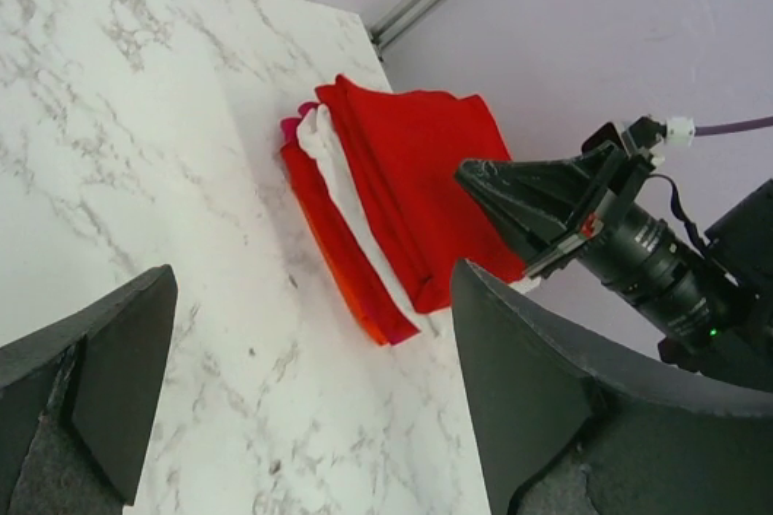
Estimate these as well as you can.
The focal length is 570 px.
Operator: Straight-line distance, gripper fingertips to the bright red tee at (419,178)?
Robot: 35.3 centimeters
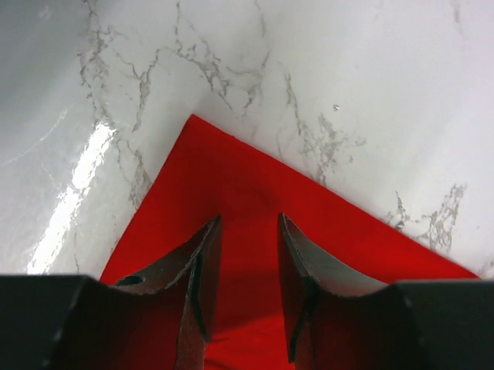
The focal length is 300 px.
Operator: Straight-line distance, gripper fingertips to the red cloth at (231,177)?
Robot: 2.5 centimeters
